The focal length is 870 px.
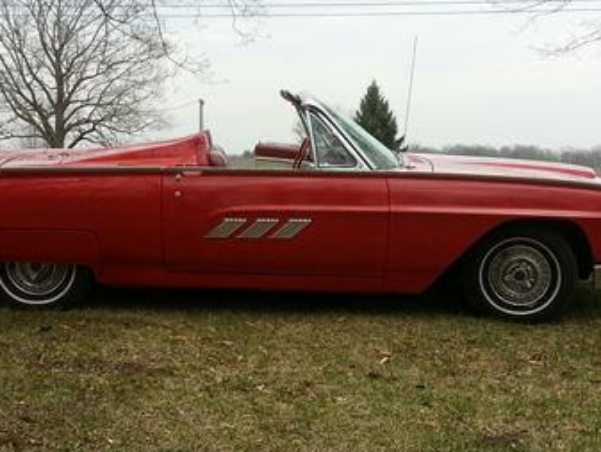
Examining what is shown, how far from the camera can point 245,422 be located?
3.67m

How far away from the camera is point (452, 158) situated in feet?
20.3

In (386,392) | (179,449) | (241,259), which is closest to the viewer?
(179,449)

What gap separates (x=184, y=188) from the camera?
513 cm

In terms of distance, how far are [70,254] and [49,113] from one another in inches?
1559

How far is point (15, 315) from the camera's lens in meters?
5.16

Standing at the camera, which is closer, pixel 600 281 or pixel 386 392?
pixel 386 392

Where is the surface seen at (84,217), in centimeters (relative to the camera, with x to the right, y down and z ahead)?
(-128, -5, 512)

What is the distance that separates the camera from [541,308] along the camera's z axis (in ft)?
17.4

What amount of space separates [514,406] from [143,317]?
2311 millimetres

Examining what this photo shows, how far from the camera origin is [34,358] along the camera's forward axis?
4314 mm

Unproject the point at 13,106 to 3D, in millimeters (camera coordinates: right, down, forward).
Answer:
(-14198, -5904, 42631)

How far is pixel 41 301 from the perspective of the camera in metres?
5.35

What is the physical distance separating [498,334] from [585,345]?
1.55 feet

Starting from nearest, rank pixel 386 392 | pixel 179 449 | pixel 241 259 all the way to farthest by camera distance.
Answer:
pixel 179 449, pixel 386 392, pixel 241 259

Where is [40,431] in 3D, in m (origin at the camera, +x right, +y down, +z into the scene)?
(-1.06, 0.83, 3.48)

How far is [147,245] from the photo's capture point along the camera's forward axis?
5.16m

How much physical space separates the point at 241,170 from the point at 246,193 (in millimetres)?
141

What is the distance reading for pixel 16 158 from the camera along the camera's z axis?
18.3ft

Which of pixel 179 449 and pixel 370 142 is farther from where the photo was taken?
pixel 370 142

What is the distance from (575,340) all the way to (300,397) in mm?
1840

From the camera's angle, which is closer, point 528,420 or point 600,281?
point 528,420

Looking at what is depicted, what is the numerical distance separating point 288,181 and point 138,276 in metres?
1.08
